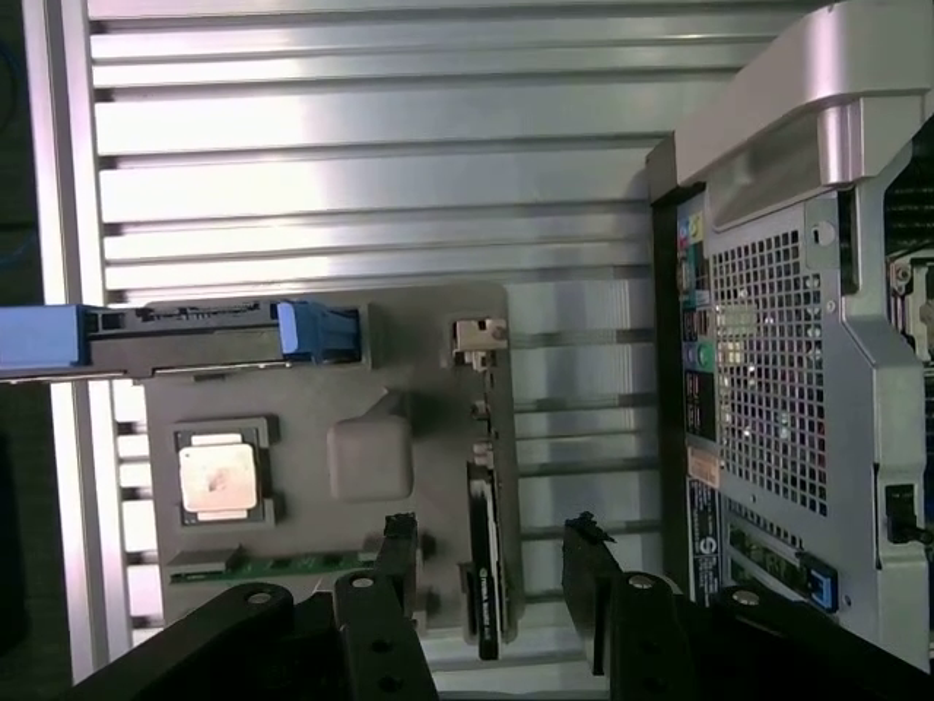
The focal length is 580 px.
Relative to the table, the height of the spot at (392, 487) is 145 mm.
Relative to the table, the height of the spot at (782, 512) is 113 mm.
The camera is 348 mm above the table.
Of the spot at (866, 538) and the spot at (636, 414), the spot at (866, 538) is higher.
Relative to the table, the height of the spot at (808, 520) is 130 mm.
